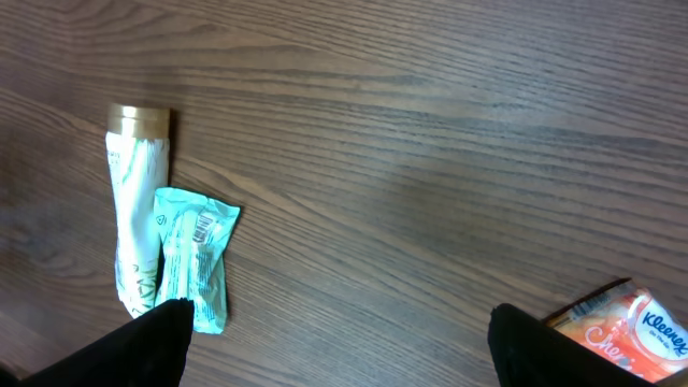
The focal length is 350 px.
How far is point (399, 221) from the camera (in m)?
0.277
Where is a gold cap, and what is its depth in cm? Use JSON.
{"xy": [140, 123], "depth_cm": 28.9}
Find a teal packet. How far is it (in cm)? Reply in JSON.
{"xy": [195, 218], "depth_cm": 30.4}
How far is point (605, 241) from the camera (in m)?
0.237
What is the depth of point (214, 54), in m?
0.304
